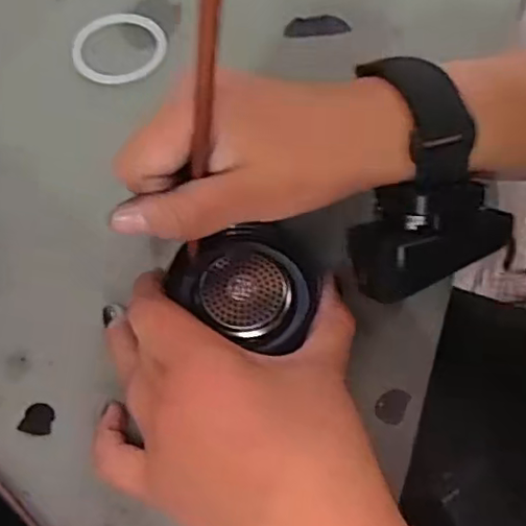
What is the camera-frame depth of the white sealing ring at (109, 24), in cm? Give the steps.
Edge pixels: (71, 49), (167, 49)
Actual span parallel to the image plane ≈ 5.6 cm
Span in pixels = 167 - 71 = 96 px
Focal length ≈ 650 px
Distance from the camera = focal length × actual span / span in pixels = 650 × 5.6 / 96 = 37.9 cm
